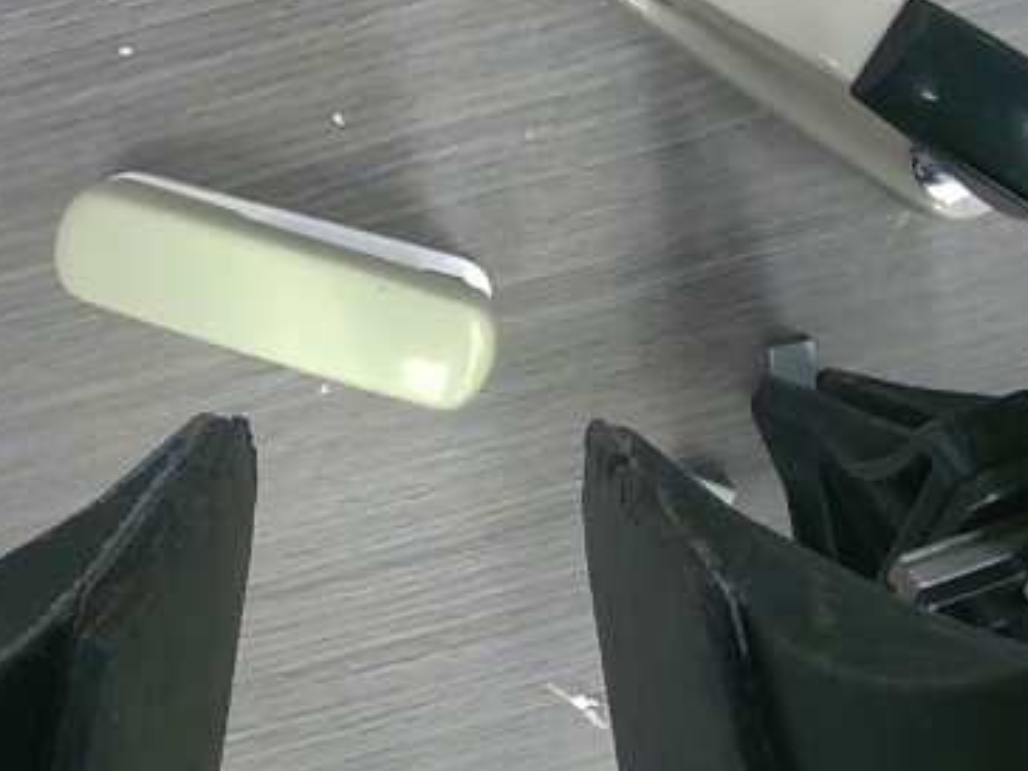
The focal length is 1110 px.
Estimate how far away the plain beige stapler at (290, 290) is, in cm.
25.1
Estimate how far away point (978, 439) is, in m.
0.191
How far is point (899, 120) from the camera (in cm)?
24.2
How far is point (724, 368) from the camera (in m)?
0.309
